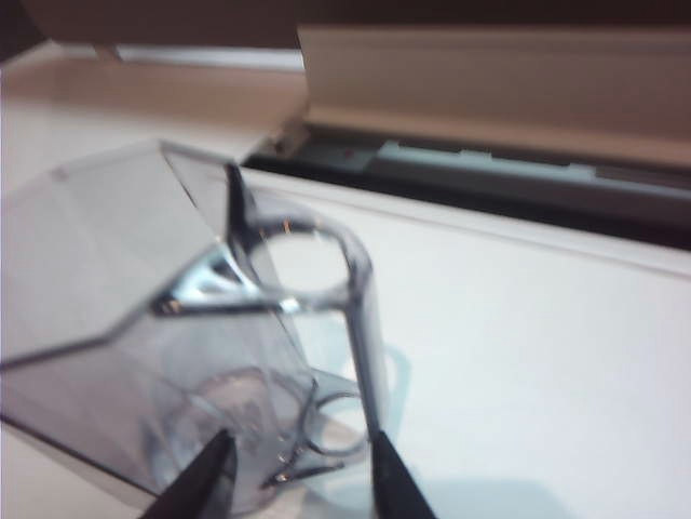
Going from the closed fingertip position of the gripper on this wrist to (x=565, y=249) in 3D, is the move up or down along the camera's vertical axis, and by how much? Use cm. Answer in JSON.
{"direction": "up", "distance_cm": 4.1}

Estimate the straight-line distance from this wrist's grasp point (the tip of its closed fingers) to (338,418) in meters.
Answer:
0.085

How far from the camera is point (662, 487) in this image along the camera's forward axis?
0.465 ft

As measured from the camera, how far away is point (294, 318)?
21.8cm

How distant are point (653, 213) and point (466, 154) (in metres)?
0.102

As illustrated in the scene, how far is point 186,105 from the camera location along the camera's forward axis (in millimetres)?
419

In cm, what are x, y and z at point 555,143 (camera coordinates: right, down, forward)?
(11.4, -6.4, 27.7)

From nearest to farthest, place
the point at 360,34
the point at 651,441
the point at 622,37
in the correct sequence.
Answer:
the point at 651,441 < the point at 622,37 < the point at 360,34

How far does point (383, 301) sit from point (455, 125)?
150mm

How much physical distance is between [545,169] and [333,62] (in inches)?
6.55

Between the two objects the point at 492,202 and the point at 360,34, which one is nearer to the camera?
the point at 492,202

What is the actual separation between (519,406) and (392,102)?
23.0 cm

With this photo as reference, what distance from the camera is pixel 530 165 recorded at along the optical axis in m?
0.266

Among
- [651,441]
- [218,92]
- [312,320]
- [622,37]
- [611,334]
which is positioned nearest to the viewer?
[651,441]

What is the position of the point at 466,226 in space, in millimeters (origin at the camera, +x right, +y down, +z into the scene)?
(56, -15, 240)

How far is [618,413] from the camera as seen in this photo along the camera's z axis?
0.525 ft

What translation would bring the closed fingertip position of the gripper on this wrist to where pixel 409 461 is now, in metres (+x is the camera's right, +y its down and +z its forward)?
(0.028, 0.030, 0.066)

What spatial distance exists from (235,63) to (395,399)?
38.5 centimetres

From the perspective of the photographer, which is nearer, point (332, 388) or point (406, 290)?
point (332, 388)

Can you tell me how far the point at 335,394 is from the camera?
0.610 ft

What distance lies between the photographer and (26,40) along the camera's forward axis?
2.322 ft

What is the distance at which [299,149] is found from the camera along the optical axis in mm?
327

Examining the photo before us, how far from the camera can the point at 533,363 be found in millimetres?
179

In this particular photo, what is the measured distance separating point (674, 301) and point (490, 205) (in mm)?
91

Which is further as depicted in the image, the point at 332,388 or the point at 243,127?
the point at 243,127

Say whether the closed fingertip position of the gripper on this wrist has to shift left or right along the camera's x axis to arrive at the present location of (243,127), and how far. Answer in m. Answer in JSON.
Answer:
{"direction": "left", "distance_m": 0.072}

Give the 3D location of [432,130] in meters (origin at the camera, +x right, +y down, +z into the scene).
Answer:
(0.051, -0.081, 0.313)
